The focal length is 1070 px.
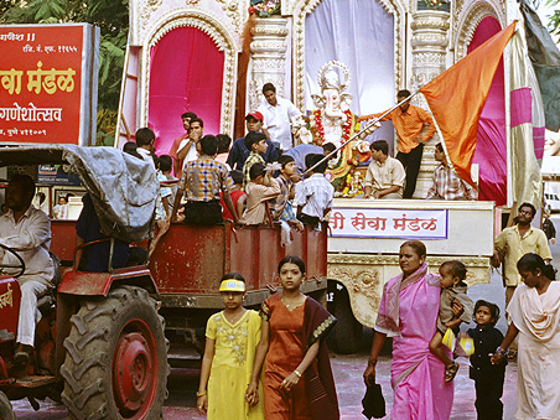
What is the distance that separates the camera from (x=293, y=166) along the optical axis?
1181 cm

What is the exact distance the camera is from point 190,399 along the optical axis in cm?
1070

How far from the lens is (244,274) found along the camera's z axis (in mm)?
10192

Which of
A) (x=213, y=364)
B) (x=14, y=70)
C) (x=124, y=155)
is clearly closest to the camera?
(x=213, y=364)

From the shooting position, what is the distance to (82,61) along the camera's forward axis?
9739 millimetres

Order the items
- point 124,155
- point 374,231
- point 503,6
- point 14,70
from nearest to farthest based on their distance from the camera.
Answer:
point 124,155 < point 14,70 < point 374,231 < point 503,6

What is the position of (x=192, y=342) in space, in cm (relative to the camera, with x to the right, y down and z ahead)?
(-83, 126, 1019)

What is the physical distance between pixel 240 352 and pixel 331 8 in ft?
43.6

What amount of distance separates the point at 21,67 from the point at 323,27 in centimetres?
1017

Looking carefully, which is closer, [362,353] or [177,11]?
[362,353]

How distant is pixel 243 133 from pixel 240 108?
2.41 ft

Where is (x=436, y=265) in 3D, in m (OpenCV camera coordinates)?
(1.91, 0.68, 13.12)

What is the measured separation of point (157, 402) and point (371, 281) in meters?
5.45

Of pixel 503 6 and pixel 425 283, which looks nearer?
pixel 425 283

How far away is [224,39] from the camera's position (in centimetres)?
1955

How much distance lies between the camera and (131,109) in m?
19.3

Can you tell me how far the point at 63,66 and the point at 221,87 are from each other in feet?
33.0

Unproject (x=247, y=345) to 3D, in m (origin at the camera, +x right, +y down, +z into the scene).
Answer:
(-0.21, 0.87, 6.87)

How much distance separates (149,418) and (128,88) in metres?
11.6

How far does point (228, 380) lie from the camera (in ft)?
22.4

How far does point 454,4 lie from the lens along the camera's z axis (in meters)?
18.6

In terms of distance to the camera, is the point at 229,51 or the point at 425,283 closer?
the point at 425,283

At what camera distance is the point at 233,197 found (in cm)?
1060
